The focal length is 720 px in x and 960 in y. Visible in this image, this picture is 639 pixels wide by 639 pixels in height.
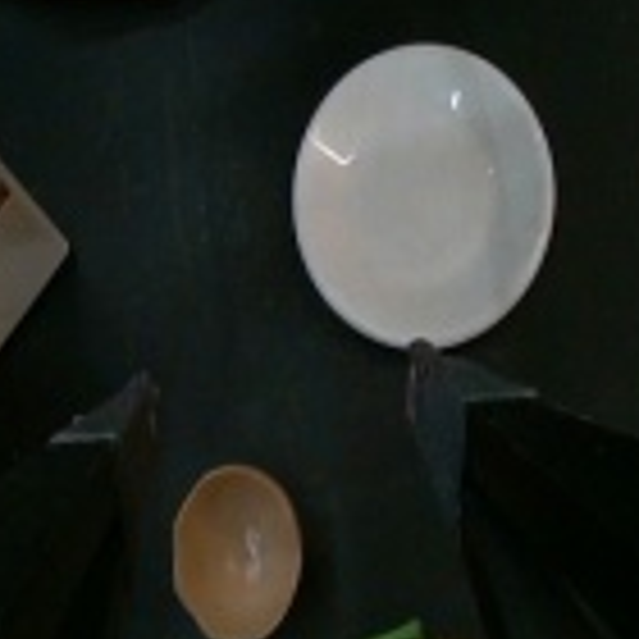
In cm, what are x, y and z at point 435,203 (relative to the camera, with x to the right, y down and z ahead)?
(4.5, -3.4, 28.4)

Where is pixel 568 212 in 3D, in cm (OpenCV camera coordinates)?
(9.5, -3.1, 28.1)

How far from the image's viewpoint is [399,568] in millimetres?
257

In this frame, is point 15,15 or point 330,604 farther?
point 15,15

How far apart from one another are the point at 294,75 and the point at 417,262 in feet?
0.284

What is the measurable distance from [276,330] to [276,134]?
0.066m

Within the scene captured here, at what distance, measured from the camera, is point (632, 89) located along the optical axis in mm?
289

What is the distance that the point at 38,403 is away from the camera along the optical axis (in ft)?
0.950

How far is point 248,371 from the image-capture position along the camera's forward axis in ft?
0.923

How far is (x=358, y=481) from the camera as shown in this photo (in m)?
0.266

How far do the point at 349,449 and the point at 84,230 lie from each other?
136 mm

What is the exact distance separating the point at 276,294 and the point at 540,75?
128 millimetres

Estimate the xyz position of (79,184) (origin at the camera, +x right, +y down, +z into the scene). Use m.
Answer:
(-0.107, -0.045, 0.313)

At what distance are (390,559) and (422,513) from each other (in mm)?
17

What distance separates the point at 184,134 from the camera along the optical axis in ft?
1.022

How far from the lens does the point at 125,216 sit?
0.305 m

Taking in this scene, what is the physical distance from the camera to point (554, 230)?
28.0 cm

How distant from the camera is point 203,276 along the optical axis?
29.4cm

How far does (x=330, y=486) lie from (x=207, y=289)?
7.9 cm
